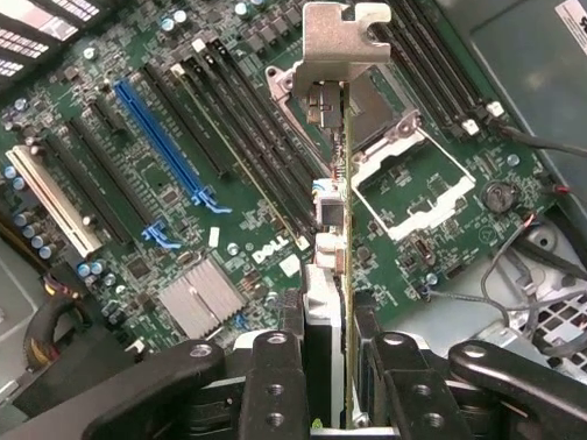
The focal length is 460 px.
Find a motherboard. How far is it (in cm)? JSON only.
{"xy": [160, 161], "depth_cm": 31.5}
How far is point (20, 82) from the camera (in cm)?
30.9
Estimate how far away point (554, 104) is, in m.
0.268
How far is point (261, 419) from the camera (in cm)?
7.5
